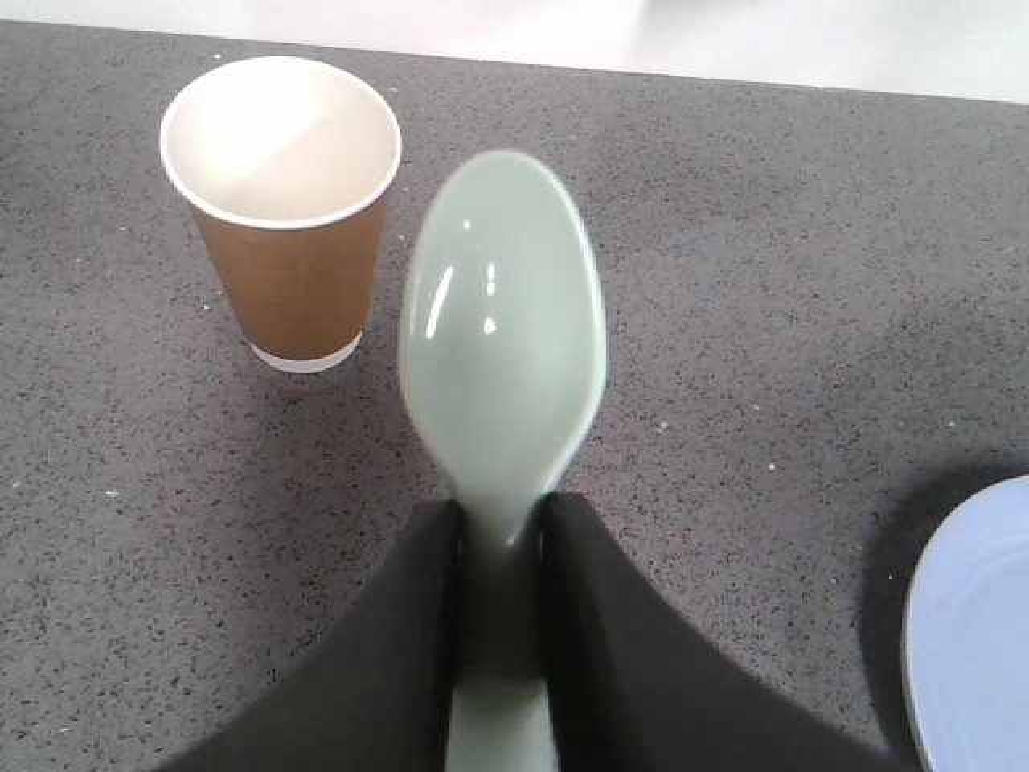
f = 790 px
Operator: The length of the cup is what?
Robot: 12.5 cm
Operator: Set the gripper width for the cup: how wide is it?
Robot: 8.4 cm
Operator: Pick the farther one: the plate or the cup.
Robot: The plate
